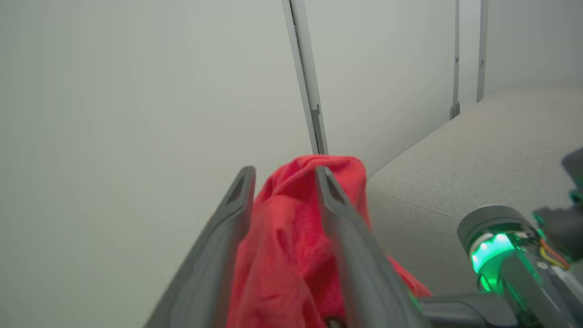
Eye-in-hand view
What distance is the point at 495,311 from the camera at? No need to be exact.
9 centimetres.

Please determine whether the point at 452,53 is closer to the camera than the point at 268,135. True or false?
False.

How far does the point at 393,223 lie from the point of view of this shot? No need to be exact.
48 centimetres.

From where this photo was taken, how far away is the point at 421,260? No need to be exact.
45 centimetres.

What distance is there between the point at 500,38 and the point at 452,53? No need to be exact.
22 centimetres.

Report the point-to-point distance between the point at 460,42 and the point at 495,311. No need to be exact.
164 centimetres.

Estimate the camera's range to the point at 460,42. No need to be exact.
126 centimetres.

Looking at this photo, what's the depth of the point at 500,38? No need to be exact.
111 centimetres.

